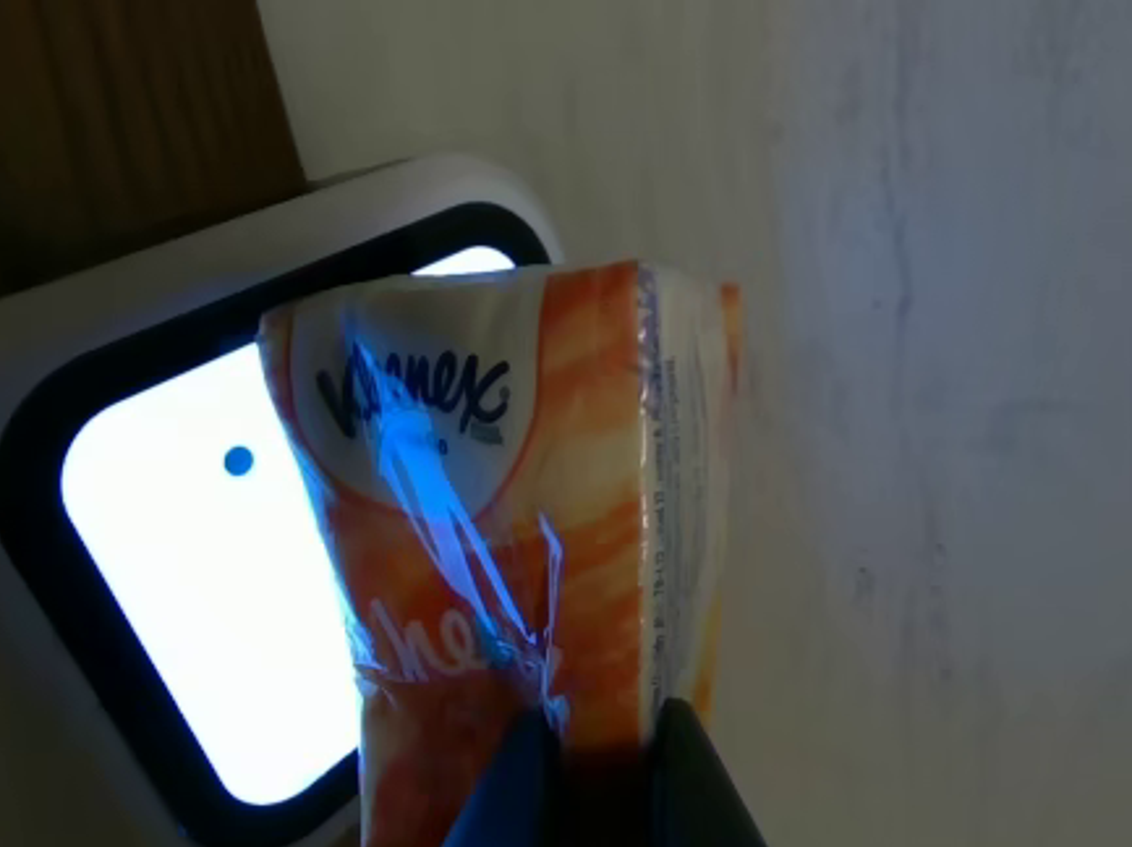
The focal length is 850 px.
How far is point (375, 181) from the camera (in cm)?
11.4
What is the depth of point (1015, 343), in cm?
16.8
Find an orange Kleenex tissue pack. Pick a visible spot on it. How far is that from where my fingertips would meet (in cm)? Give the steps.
Where the fingertips would meet: pixel (586, 778), depth ≈ 9.5 cm
Orange Kleenex tissue pack: pixel (505, 403), depth ≈ 8.2 cm
Forward = object depth - fingertip depth = 8.2 - 9.5 = -1.3 cm
Right of the fingertips ≈ -0.8 cm
Down from the fingertips ≈ -4.1 cm
Distance = sqrt(forward^2 + right^2 + down^2) = sqrt((-1.3)^2 + (-0.8)^2 + (-4.1)^2) = 4.4 cm
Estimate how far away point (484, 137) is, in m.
0.193
